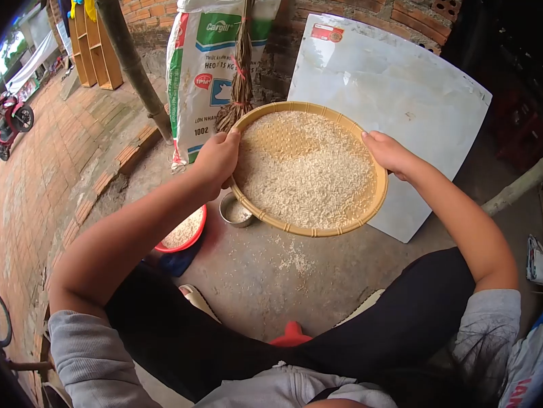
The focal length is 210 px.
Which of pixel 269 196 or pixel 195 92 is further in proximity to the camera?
pixel 195 92

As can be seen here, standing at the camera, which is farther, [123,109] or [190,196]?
[123,109]

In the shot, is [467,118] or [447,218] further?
[467,118]

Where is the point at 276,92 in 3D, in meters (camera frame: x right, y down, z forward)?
(0.019, -0.505, 0.854)

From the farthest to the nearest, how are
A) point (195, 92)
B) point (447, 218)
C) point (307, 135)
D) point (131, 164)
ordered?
point (131, 164) > point (195, 92) > point (307, 135) > point (447, 218)

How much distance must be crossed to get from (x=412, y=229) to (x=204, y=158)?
0.716 meters

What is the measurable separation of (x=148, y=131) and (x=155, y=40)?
0.735 metres

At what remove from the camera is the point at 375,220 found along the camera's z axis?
69.7cm

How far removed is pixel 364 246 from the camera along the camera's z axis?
2.258 ft

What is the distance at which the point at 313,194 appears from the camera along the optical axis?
29.3 centimetres

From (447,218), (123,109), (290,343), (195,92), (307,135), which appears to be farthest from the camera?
(123,109)

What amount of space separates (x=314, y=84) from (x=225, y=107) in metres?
0.384

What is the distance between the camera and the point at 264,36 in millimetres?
552

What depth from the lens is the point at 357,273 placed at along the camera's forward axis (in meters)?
0.655

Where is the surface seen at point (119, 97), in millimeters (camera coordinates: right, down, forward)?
(-1173, -804, 1123)

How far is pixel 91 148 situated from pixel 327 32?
140.7cm

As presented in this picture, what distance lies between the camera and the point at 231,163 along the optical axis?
0.911 ft

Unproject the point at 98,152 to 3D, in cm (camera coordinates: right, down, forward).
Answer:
(-105.5, -30.9, 91.7)

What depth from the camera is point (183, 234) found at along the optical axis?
694 mm

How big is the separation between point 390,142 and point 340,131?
104 millimetres

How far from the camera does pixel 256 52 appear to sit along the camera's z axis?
0.588 meters

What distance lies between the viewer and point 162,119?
77.0cm

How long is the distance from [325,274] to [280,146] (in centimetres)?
49.1
